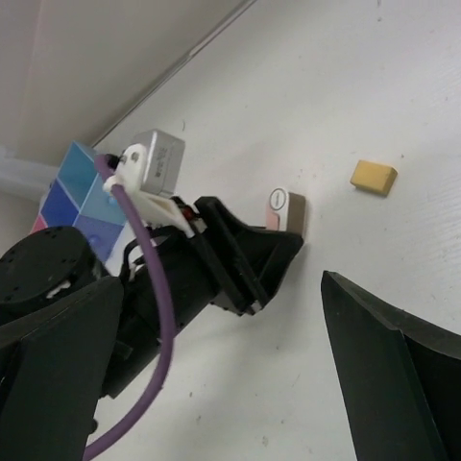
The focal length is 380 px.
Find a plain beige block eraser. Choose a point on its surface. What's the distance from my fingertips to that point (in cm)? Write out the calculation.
Where the fingertips would meet: at (221, 282), depth ≈ 14.9 cm
Plain beige block eraser: at (372, 177), depth ≈ 31.9 cm
Forward = object depth − fingertip depth = 31.9 − 14.9 = 17.0 cm
Right of the fingertips ≈ 12.1 cm
Down from the fingertips ≈ -6.6 cm
Total distance = √(forward² + right² + down²) = √(17.0² + 12.1² + (-6.6)²) = 21.9 cm
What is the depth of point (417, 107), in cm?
32.0
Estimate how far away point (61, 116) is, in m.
0.773
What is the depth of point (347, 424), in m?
0.296
